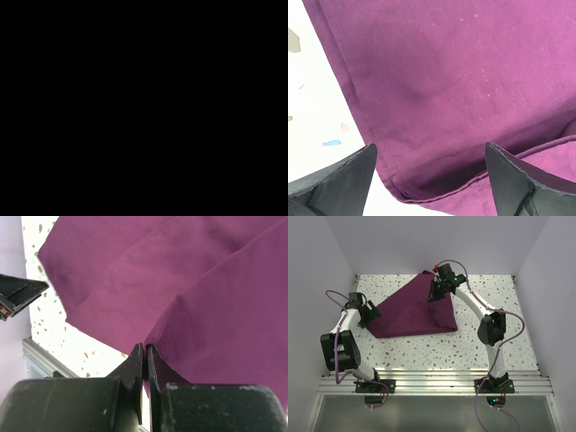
> Is the spot at pixel [440, 176] in excess of 10 centimetres from the lens?
Yes
> Is the spot at pixel [398, 21] located more distant from the camera compared to the spot at pixel [413, 135]?
No
> distance camera the spot at pixel [329, 196]
(Unit: cm)
About 8.5 centimetres
> What distance is the cloth at [470, 74] from the camera at? (Unit: cm)
About 20.1 centimetres
